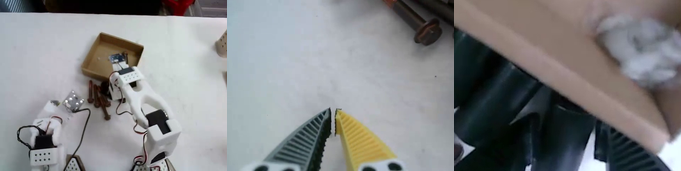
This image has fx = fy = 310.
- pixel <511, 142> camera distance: 106 mm
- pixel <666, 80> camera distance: 93 mm
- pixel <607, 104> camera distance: 71 mm
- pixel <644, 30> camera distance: 97 mm
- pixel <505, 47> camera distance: 64 mm
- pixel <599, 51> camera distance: 99 mm
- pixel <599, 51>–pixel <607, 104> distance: 32 mm
